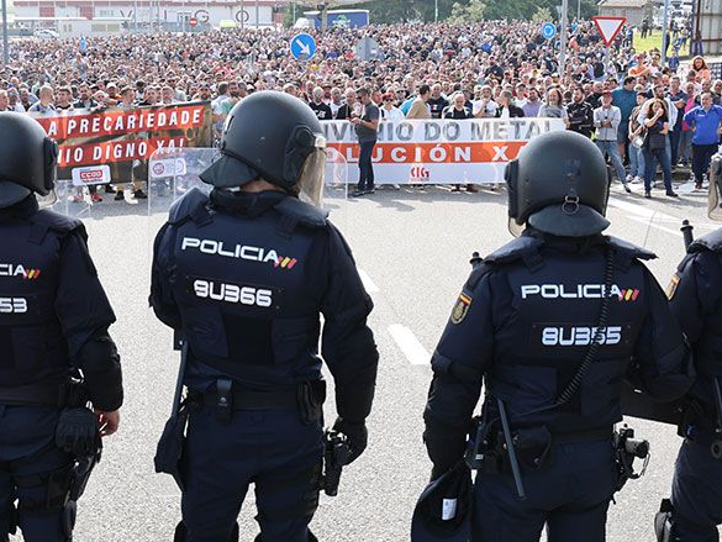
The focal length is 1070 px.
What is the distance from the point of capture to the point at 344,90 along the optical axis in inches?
776

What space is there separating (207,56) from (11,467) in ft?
150

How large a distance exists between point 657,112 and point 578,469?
1388cm

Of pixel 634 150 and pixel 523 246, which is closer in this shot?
pixel 523 246

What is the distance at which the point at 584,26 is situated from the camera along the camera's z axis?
67283 millimetres

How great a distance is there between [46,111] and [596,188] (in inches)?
568

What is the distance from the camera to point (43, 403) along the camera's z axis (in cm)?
389

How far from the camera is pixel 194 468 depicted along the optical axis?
375cm

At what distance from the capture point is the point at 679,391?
12.1ft

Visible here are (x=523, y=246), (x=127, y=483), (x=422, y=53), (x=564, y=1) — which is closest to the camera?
(x=523, y=246)

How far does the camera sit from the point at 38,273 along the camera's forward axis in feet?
12.4

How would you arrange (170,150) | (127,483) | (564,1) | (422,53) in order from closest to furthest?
(127,483), (170,150), (564,1), (422,53)

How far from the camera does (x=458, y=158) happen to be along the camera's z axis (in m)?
18.0

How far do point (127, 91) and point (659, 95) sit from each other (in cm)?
865

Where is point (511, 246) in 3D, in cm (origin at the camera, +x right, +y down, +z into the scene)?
(49, -8, 352)

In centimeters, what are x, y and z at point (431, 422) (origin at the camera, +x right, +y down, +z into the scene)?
(23, 51, 366)

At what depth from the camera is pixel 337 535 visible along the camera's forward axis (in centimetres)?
514

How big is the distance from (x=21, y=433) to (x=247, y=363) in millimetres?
889

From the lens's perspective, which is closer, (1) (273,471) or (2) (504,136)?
(1) (273,471)

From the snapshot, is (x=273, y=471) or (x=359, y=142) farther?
(x=359, y=142)

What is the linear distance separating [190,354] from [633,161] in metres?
15.4

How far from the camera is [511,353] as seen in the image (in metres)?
3.53

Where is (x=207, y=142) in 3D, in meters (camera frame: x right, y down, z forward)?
(-2.52, -2.11, 17.49)
